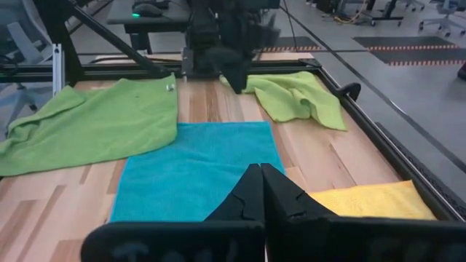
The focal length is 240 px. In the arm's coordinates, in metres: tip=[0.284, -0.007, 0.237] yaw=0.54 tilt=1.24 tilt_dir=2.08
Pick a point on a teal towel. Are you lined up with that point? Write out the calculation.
Teal towel: pixel (180, 178)
Spot straight below the gripper: below the picture
Error right in the picture: about -0.090 m
Error up in the picture: about 0.202 m
Picture right, in the arm's axes = (cos(yaw), sin(yaw)) = (cos(0.54), sin(0.54)) = (0.858, 0.514)
Picture up, in the arm's axes = (-sin(yaw), cos(yaw)) = (-0.514, 0.858)
Move = error right * picture right + error up * picture up = -0.090 * (0.858, 0.514) + 0.202 * (-0.514, 0.858) = (-0.181, 0.127) m
Goal = tip + move = (0.284, -0.007) + (-0.181, 0.127) = (0.103, 0.120) m
Length of the move = sqrt((-0.181)^2 + 0.127^2) = 0.221 m
Lined up (within 0.02 m)? 0.221 >= 0.02, so no
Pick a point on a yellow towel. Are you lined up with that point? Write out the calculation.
Yellow towel: pixel (390, 200)
Spot straight below the gripper: below the picture
Error right in the picture: about 0.278 m
Error up in the picture: about 0.164 m
Picture right, in the arm's axes = (cos(yaw), sin(yaw)) = (cos(0.54), sin(0.54)) = (0.858, 0.514)
Picture up, in the arm's axes = (-sin(yaw), cos(yaw)) = (-0.514, 0.858)
Move = error right * picture right + error up * picture up = 0.278 * (0.858, 0.514) + 0.164 * (-0.514, 0.858) = (0.154, 0.284) m
Goal = tip + move = (0.284, -0.007) + (0.154, 0.284) = (0.438, 0.277) m
Length of the move = sqrt(0.154^2 + 0.284^2) = 0.323 m
Lined up (within 0.02 m)? 0.323 >= 0.02, so no
